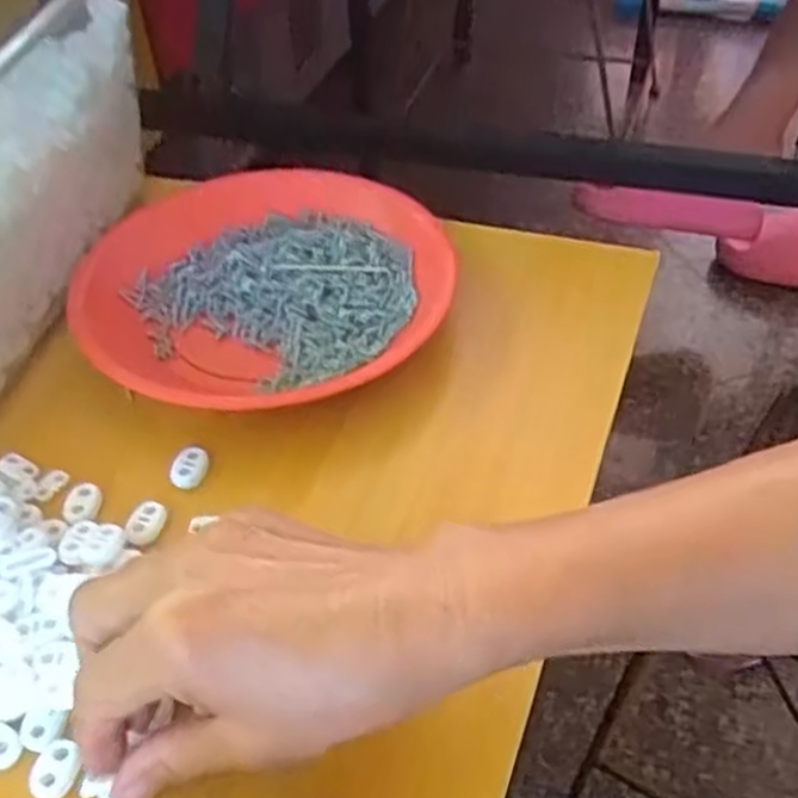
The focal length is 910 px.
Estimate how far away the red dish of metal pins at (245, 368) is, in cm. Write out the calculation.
Opposite edges: (66, 304), (456, 276)
Physical span ~ 20.8 cm
Apparent span = sqrt((456 - 66)**2 + (304 - 276)**2) = 391 px
Depth = focal length * physical span / apparent span = 910 * 20.8 / 391 = 48.4 cm
